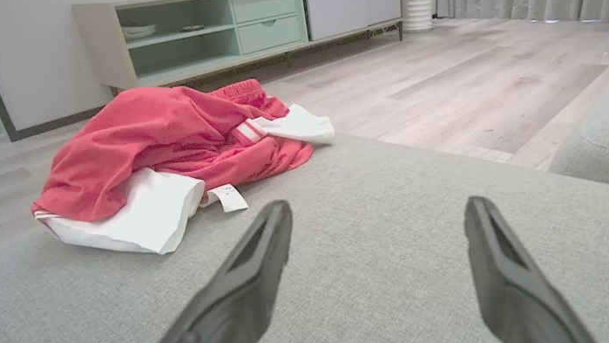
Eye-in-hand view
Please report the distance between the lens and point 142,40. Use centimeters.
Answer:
approx. 203.5 cm
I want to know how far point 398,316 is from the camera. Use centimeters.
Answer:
approx. 24.7 cm
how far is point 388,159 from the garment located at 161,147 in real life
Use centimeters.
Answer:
approx. 22.8 cm
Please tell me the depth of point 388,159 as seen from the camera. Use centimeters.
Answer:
approx. 46.9 cm
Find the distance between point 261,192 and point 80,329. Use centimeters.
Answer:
approx. 18.4 cm
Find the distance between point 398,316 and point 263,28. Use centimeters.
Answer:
approx. 227.1 cm
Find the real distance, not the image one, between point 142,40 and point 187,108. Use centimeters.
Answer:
approx. 179.4 cm
